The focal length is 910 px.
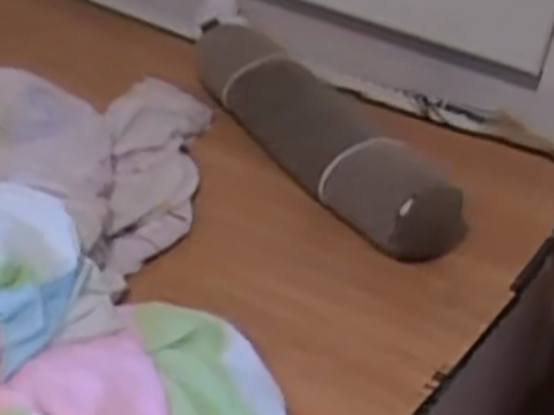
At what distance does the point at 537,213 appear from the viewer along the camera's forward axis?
1.064 meters

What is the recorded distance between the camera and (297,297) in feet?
3.079

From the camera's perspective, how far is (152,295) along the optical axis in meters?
0.901

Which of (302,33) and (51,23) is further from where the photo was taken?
(51,23)

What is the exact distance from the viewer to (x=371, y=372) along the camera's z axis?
854 millimetres

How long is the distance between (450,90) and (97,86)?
1.821ft

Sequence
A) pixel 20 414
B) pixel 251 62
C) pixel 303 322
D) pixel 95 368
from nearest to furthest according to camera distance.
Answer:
pixel 20 414 → pixel 95 368 → pixel 303 322 → pixel 251 62

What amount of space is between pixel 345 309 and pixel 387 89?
0.432 metres

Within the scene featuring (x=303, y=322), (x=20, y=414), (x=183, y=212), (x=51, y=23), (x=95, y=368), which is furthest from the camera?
(x=51, y=23)

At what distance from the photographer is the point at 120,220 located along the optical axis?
3.210ft

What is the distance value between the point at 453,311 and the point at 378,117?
0.333 meters

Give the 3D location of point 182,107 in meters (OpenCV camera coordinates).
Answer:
(-0.115, -0.122, 1.125)

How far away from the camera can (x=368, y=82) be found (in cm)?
124.7

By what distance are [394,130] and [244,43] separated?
270 millimetres

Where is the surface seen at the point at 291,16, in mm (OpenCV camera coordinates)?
(21, -261, 1270)

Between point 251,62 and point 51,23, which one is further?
point 51,23

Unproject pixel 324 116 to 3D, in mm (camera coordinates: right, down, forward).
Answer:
(59, -114, 1153)

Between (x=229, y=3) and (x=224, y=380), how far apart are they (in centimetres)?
65.9

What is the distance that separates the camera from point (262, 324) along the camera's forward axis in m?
0.896

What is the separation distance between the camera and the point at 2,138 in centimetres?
105.7

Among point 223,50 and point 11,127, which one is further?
point 223,50

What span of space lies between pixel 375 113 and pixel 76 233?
0.468 m

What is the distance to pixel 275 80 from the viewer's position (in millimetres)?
1163
